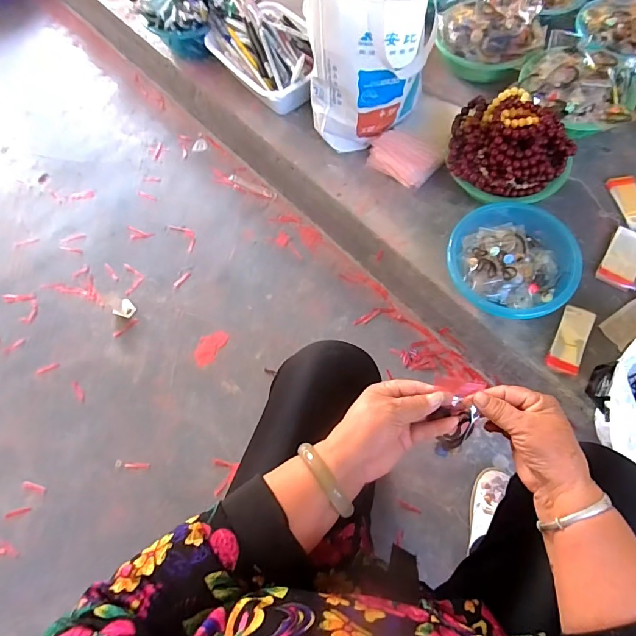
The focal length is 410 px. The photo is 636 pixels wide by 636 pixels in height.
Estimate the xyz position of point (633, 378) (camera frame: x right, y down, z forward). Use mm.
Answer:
(543, 105, 627)

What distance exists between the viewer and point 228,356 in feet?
3.18

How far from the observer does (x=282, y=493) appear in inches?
13.53

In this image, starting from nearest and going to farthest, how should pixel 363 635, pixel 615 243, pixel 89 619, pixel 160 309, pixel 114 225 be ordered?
pixel 363 635
pixel 89 619
pixel 615 243
pixel 160 309
pixel 114 225

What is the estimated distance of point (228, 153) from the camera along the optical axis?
124.3 centimetres

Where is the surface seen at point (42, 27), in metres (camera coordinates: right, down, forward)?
(-0.887, -0.953, 1.605)

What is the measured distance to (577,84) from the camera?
31.53 inches

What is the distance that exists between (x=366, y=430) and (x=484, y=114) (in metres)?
0.69

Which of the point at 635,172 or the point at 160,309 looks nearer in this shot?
the point at 635,172

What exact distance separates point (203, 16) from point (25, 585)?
1242 mm

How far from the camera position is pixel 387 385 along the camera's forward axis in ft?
1.30

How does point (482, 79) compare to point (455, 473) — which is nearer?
point (455, 473)

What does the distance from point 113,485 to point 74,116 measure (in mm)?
1096

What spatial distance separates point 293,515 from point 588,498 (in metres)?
0.24

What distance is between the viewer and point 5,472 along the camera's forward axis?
0.94 meters

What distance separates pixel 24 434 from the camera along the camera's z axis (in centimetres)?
96.8

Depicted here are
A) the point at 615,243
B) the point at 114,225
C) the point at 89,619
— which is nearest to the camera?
the point at 89,619

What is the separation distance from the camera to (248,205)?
3.791ft

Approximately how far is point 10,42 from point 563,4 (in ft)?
5.57

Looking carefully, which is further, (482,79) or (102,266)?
(102,266)

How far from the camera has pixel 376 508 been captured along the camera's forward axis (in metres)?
0.80

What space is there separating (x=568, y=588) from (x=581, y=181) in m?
0.81

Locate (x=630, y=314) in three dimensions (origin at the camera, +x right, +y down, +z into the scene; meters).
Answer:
(0.574, -0.005, 0.679)
